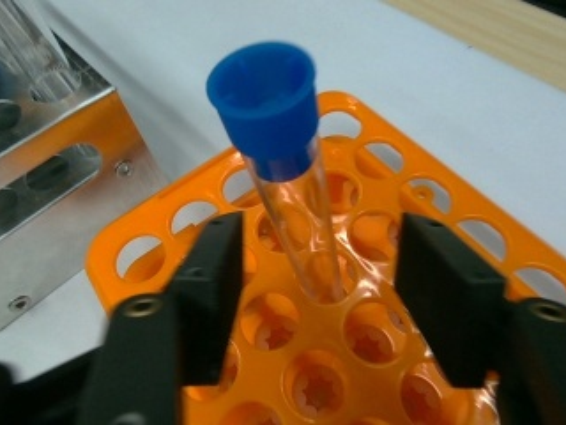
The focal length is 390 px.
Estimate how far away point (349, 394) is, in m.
0.105
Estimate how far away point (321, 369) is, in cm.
11.0
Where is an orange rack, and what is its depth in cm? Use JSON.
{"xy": [331, 363], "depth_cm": 11.0}
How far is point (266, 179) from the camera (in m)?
0.068
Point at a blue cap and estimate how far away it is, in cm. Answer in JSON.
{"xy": [260, 82], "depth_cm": 5.8}
